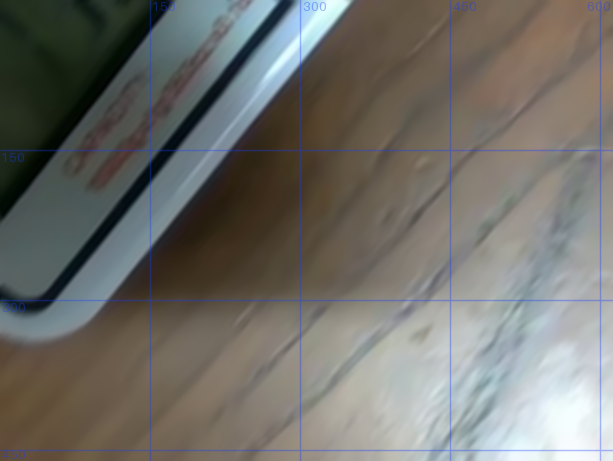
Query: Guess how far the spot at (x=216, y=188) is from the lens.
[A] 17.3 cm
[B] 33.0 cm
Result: [A]
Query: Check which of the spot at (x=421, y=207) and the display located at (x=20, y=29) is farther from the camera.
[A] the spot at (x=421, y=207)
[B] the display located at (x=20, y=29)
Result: [A]
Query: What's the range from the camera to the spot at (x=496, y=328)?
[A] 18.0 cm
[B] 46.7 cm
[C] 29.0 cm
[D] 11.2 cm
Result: [A]
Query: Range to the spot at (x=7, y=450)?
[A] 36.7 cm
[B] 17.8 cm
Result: [B]
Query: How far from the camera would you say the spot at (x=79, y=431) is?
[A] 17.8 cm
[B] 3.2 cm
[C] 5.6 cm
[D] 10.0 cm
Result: [A]
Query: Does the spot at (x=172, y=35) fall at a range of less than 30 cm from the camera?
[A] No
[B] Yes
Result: [B]
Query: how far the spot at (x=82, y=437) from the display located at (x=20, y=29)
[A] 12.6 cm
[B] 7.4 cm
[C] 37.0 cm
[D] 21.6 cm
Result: [B]
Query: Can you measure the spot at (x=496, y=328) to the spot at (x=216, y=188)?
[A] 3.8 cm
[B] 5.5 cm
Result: [B]
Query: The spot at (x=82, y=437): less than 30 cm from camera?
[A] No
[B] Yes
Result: [B]
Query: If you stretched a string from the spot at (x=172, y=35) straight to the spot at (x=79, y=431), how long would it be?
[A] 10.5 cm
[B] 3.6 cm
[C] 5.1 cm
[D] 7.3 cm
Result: [D]
